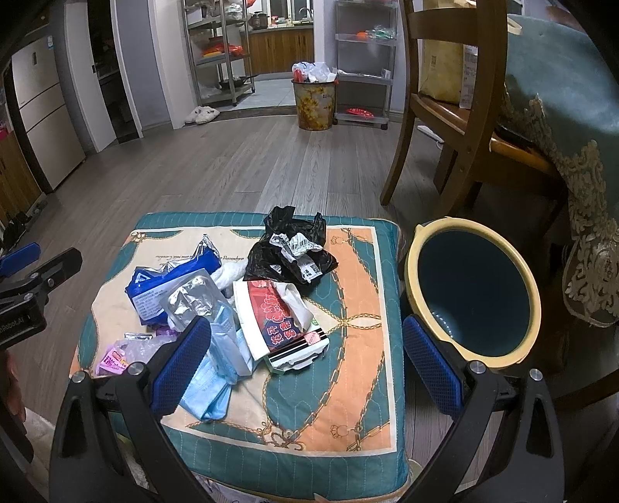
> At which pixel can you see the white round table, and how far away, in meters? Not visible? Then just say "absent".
absent
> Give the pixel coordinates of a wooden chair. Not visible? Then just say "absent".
(457,115)
